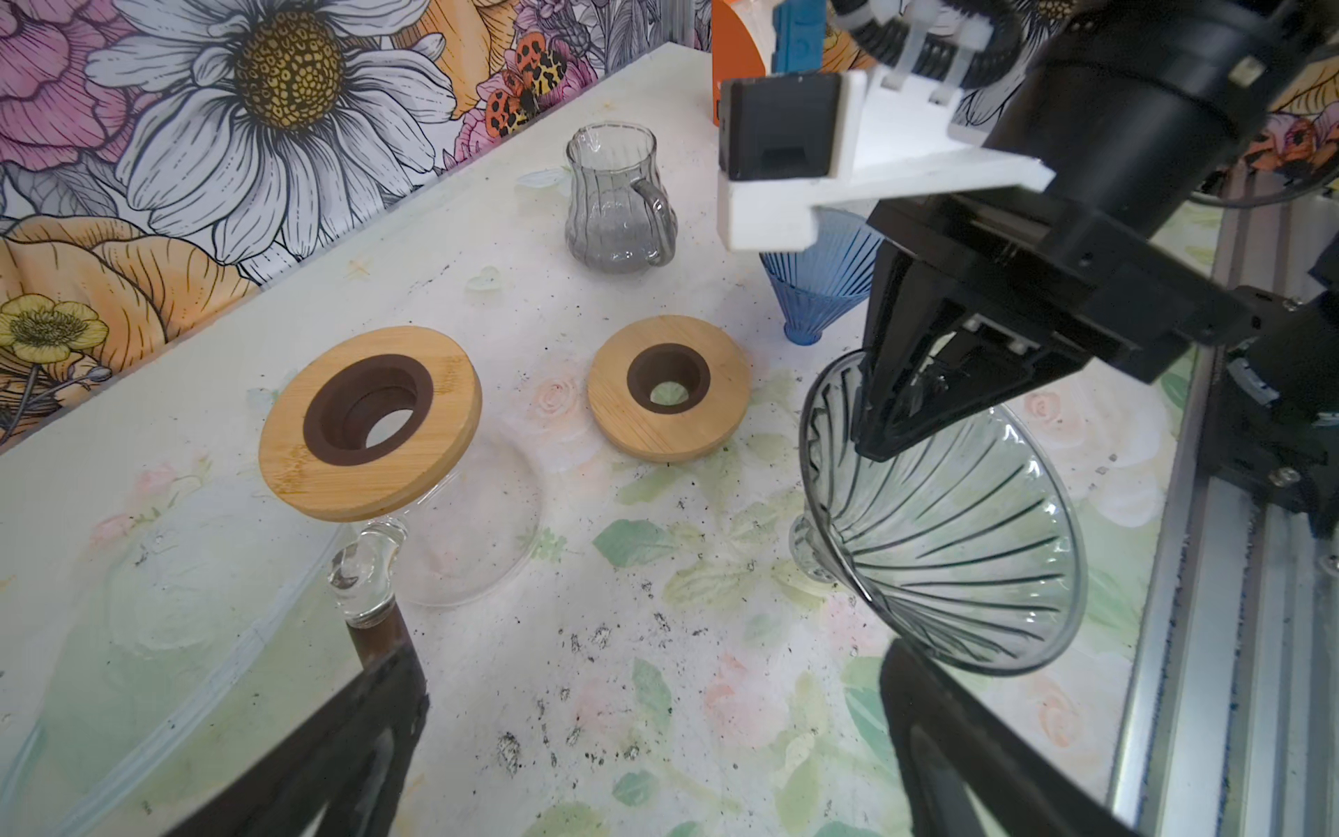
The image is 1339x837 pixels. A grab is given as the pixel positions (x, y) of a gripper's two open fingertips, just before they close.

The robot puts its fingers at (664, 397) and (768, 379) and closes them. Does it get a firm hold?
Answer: No

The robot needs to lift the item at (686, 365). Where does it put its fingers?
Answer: [[580, 399], [667, 396]]

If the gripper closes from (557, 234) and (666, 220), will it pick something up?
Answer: No

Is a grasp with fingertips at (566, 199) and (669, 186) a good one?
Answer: Yes

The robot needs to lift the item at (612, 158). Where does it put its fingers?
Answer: [[567, 190], [668, 187]]

